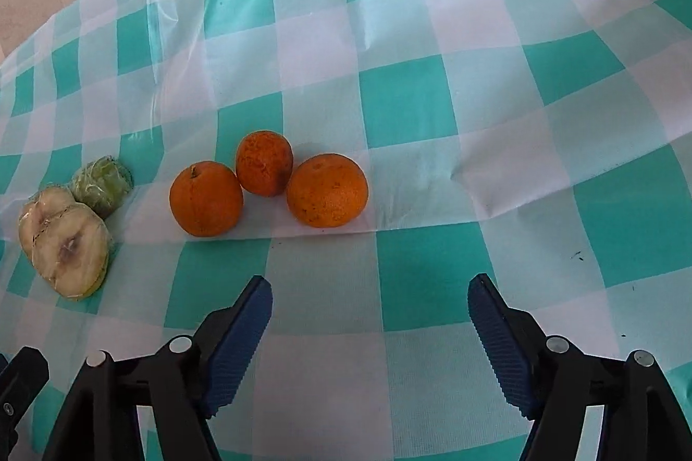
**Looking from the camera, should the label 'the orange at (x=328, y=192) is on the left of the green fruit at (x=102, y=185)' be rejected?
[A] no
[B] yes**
B

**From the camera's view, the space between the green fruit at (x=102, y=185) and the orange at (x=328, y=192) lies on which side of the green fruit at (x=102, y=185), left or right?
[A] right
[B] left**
A

